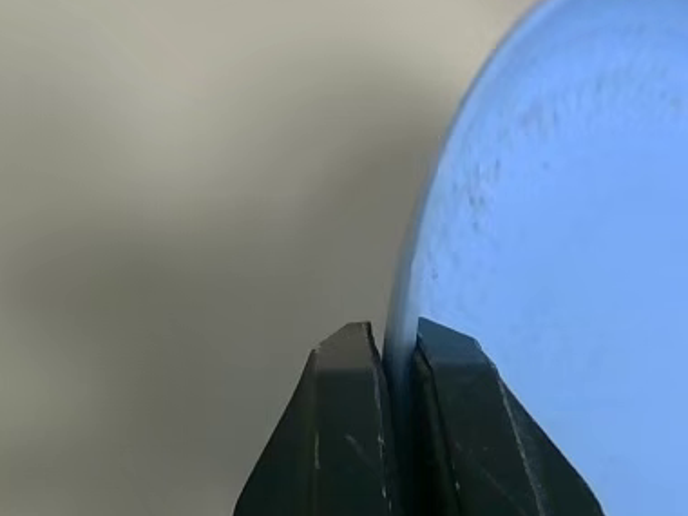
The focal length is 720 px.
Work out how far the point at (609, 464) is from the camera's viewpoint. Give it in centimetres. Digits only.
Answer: 12.8
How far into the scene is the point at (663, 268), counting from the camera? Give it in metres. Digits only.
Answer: 0.153
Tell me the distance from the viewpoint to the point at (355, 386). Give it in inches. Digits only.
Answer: 3.0
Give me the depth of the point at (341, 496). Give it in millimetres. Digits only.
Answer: 64
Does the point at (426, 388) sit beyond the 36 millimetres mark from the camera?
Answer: Yes
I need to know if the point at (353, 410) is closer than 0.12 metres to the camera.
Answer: Yes
